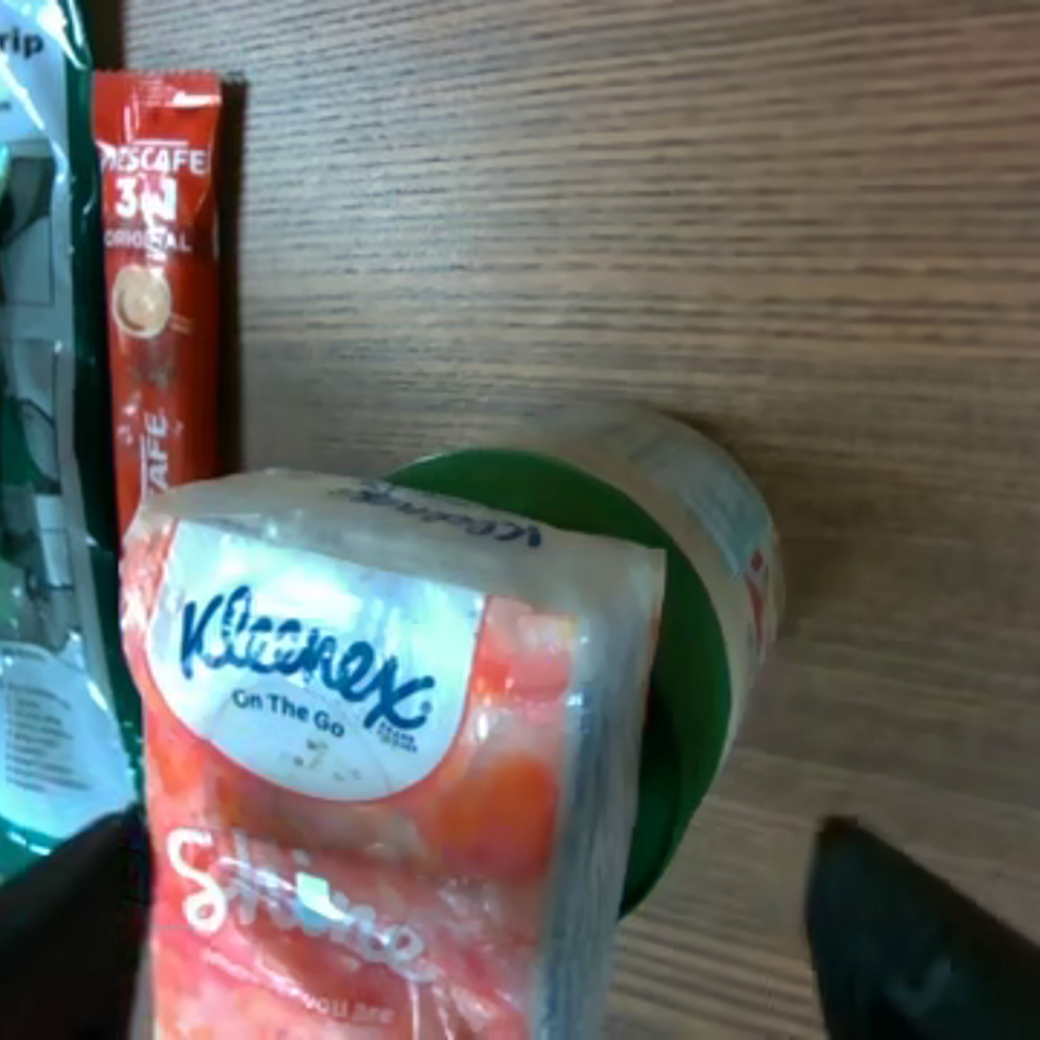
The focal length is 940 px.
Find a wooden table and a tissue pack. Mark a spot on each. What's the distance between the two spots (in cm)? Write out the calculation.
Wooden table: pixel (1009, 290), depth ≈ 15.3 cm
Tissue pack: pixel (388, 781), depth ≈ 8.8 cm
Difference across the image ≈ 11.5 cm
Depth difference = 15.3 - 8.8 = 6.5 cm
Distance = √(difference across the image² + depth difference²) = √(11.5² + 6.5²) = 13.2 cm
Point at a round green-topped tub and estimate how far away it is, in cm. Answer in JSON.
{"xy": [706, 582], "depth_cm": 12.5}
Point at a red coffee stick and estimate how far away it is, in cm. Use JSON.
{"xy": [157, 264], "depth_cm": 21.4}
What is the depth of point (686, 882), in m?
0.204
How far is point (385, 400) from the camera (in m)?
0.209
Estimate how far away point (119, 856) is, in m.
0.086
